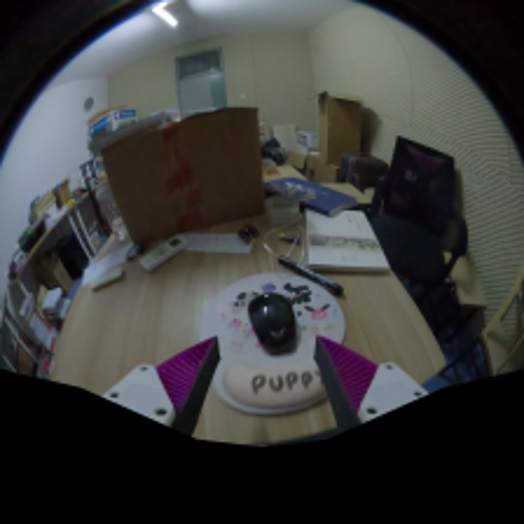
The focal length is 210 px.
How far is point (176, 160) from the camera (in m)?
0.428
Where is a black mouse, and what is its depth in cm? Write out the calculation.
Position in the image: (272, 314)
Edge pixels: (252, 329), (293, 319)
Size in pixels = sqrt((293 - 252)**2 + (329 - 319)**2) = 42 px
True size ~ 5.9 cm
Distance from the camera = focal length * true size / size in pixels = 210 * 5.9 / 42 = 29.5 cm
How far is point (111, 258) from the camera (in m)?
0.509
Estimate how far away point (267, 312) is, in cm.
28.2
